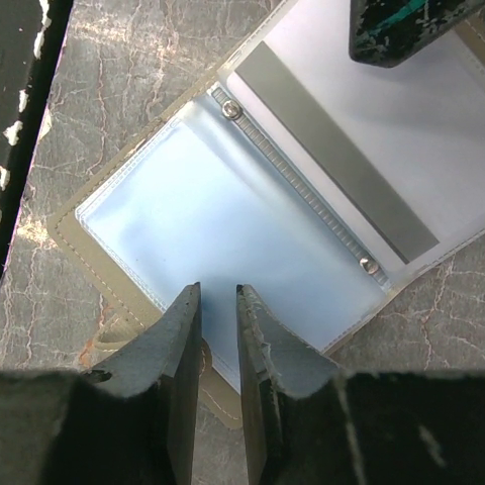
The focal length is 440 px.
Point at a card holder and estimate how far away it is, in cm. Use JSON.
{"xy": [217, 207], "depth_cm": 15.1}
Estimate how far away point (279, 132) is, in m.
0.14
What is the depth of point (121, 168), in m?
0.15
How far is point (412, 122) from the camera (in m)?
0.14
